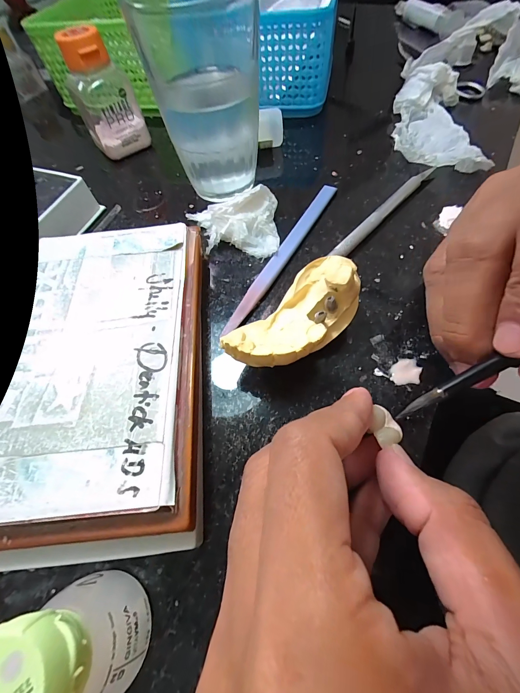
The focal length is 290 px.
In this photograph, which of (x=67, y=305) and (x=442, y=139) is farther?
(x=442, y=139)

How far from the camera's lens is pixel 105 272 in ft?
0.489

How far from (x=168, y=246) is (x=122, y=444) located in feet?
0.337

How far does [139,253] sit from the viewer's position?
155 mm

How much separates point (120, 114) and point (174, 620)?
1.016 ft

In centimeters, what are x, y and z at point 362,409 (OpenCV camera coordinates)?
(3.2, 2.0, 9.1)

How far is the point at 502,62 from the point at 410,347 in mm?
299

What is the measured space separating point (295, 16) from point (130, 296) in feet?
0.775

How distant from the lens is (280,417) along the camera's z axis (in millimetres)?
128

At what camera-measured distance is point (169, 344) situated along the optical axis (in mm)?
124

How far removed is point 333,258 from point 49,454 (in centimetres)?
13.7

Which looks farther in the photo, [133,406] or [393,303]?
[393,303]

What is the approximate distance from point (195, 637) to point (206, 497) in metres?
0.040

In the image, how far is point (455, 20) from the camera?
31.1 cm

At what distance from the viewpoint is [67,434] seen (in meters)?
0.106

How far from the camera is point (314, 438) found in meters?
0.073

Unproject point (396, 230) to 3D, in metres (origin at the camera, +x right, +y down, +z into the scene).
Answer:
(0.084, -0.071, 0.180)

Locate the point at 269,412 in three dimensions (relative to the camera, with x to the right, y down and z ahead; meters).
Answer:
(0.004, 0.029, 0.130)

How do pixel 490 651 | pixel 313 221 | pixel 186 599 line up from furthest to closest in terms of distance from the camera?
pixel 313 221 > pixel 186 599 > pixel 490 651

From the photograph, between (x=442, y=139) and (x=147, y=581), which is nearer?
(x=147, y=581)

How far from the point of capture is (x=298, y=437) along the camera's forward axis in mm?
73

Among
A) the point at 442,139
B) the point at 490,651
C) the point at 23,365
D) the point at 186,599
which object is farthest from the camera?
the point at 442,139

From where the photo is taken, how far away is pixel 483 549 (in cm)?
7.0
